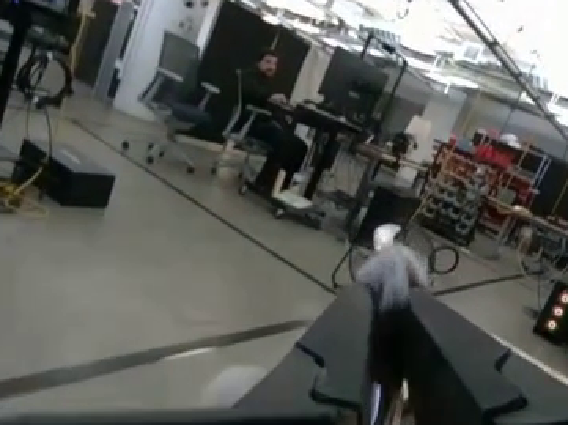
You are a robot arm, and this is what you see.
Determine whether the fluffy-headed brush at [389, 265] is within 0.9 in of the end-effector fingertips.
Yes
